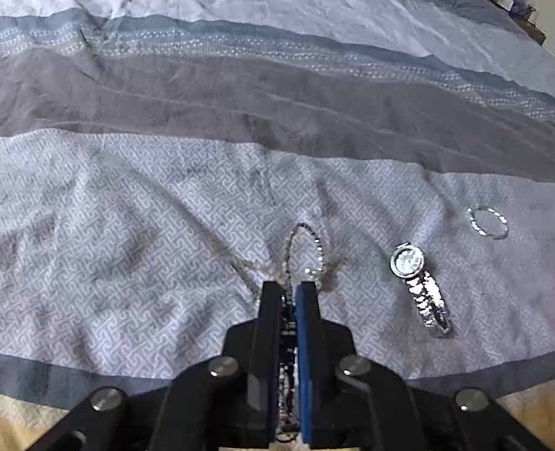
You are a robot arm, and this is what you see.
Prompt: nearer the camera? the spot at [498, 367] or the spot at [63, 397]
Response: The spot at [63, 397].

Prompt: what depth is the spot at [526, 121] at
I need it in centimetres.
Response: 43.1 centimetres.

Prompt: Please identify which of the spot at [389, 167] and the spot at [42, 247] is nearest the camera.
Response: The spot at [42, 247].

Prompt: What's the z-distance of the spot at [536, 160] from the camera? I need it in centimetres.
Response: 36.8 centimetres.

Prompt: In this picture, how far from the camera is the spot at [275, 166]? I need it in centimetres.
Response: 28.1 centimetres.

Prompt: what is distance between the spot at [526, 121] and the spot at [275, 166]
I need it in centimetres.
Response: 39.2 centimetres.

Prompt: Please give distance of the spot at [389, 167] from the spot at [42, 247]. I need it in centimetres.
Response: 27.0 centimetres.

